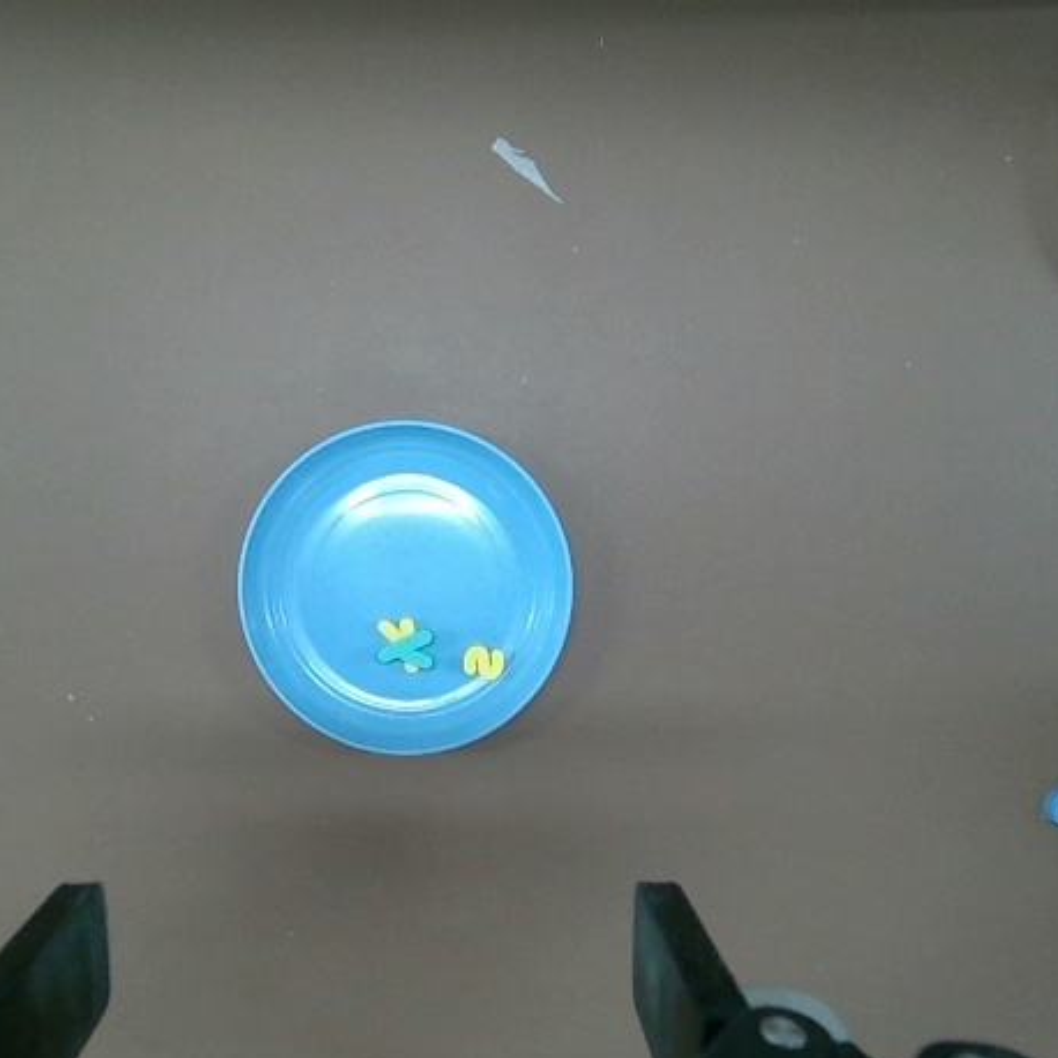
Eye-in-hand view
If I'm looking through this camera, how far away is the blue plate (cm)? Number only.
54.2
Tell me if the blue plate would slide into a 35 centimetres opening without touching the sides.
Yes
